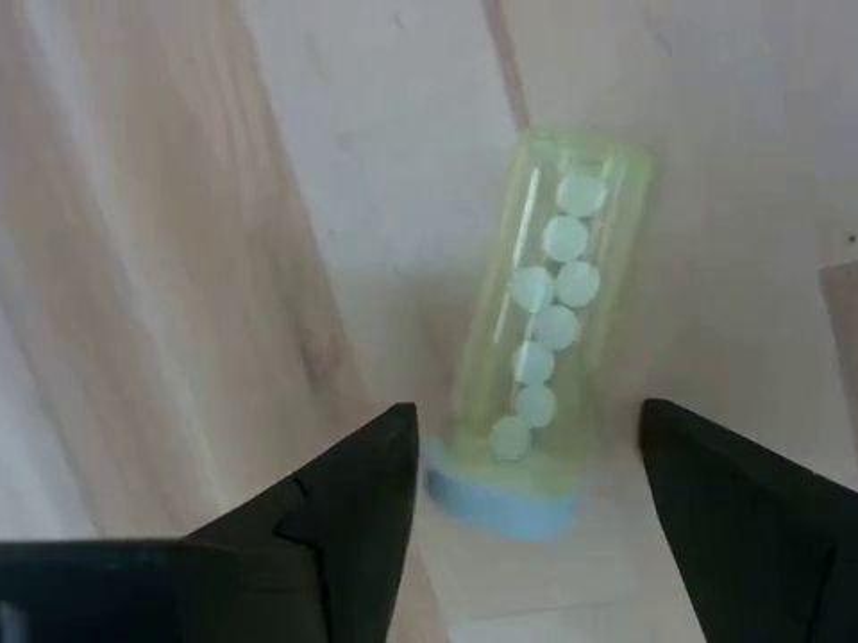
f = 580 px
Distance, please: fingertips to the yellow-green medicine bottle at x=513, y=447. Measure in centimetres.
0.5 cm.

